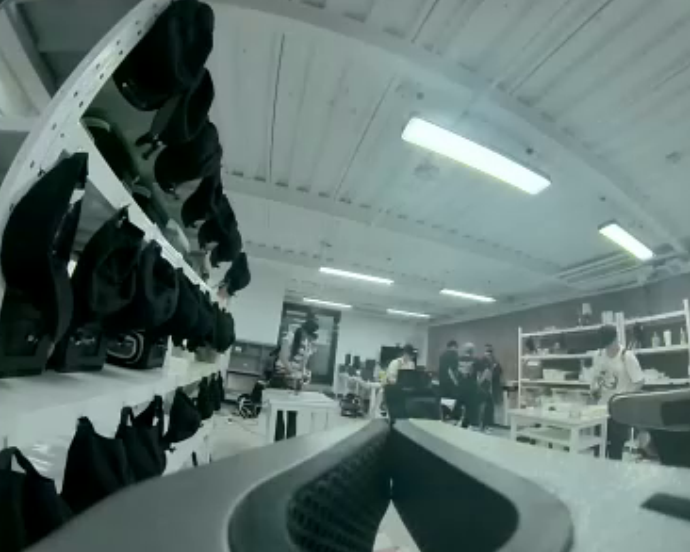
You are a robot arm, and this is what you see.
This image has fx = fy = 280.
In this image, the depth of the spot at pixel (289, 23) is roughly 45.7 in.
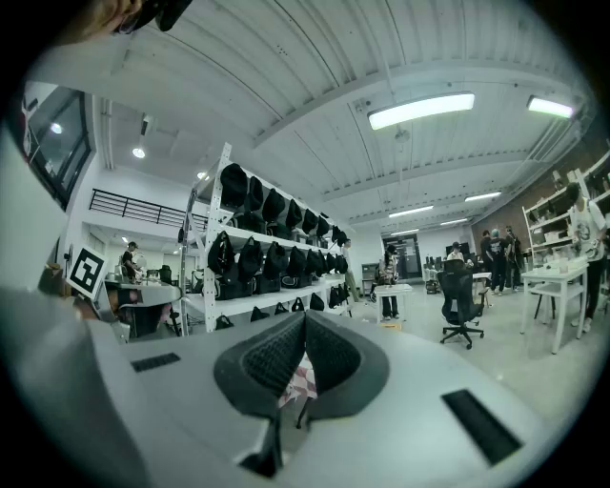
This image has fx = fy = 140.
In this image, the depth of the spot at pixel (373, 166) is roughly 87.6 in.
